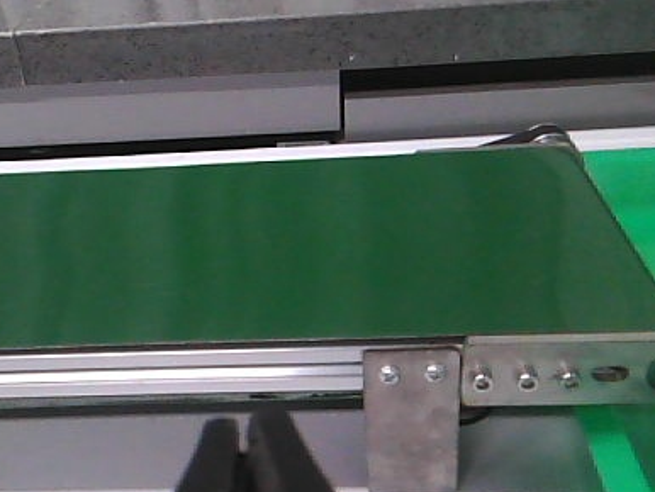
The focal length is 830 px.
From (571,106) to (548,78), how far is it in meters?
0.02

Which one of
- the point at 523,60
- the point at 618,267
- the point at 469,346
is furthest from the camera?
the point at 523,60

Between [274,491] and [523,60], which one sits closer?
[274,491]

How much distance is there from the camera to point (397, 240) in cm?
34.5

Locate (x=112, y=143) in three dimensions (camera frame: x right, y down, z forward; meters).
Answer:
(-0.156, -0.075, 0.592)

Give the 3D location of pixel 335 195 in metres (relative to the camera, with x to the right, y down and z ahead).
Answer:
(0.003, -0.023, 0.381)

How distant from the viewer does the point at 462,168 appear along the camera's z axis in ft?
1.30

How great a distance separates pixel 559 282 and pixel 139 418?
189 millimetres

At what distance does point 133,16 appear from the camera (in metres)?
0.56

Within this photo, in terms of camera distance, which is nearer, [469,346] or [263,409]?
[469,346]

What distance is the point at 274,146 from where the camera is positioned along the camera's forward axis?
60.0 centimetres

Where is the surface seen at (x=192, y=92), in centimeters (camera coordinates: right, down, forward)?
(-9.4, -10.7, 57.3)

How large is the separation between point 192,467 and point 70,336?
218mm

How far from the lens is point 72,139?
590 millimetres

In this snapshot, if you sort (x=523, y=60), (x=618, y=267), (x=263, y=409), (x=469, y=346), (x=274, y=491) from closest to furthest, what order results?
1. (x=274, y=491)
2. (x=469, y=346)
3. (x=618, y=267)
4. (x=263, y=409)
5. (x=523, y=60)

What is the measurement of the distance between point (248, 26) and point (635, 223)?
262 mm

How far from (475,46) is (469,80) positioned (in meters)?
0.04

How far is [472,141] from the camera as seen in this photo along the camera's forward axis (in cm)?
57.4

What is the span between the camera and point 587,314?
29.6 cm

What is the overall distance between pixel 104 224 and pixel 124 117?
0.760 feet

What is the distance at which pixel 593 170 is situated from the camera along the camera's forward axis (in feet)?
1.57

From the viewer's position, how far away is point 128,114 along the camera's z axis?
0.58 m

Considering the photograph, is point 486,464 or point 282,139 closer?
point 486,464
